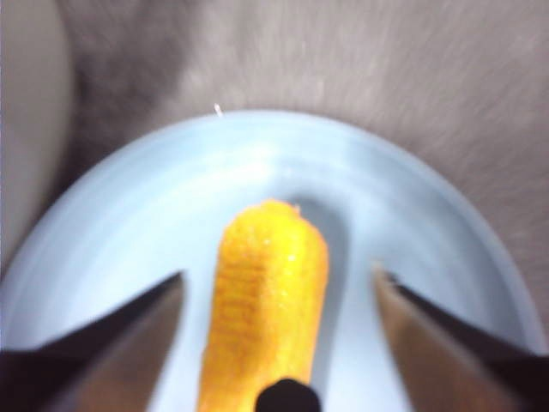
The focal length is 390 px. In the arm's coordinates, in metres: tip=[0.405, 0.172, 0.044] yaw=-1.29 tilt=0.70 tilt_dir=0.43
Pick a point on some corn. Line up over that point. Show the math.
Corn: pixel (267, 318)
Where the gripper would land: (281, 279)
Error right in the image ≈ -0.004 m
Error up in the image ≈ -0.012 m
Image right, in the arm's axes = (cos(yaw), sin(yaw)) = (cos(-1.29), sin(-1.29)) = (0.277, -0.961)
Image up, in the arm's axes = (-sin(yaw), cos(yaw)) = (0.961, 0.277)
Move = error right * image right + error up * image up = -0.004 * (0.277, -0.961) + (-0.012) * (0.961, 0.277) = (-0.013, 0.001) m
Goal = tip + move = (0.405, 0.172) + (-0.013, 0.001) = (0.392, 0.173) m
Length of the move = sqrt((-0.013)^2 + 0.001^2) = 0.013 m
Already lined up (within 0.02 m)? 0.013 < 0.02, so yes
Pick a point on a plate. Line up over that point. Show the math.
Plate: pixel (111, 224)
Where the gripper would land: (281, 279)
Error right in the image ≈ -0.075 m
Error up in the image ≈ 0.026 m
Image right, in the arm's axes = (cos(yaw), sin(yaw)) = (cos(-1.29), sin(-1.29)) = (0.277, -0.961)
Image up, in the arm's axes = (-sin(yaw), cos(yaw)) = (0.961, 0.277)
Move = error right * image right + error up * image up = -0.075 * (0.277, -0.961) + 0.026 * (0.961, 0.277) = (0.004, 0.079) m
Goal = tip + move = (0.405, 0.172) + (0.004, 0.079) = (0.409, 0.251) m
Length of the move = sqrt(0.004^2 + 0.079^2) = 0.079 m
Already lined up (within 0.02 m)? 0.079 >= 0.02, so no
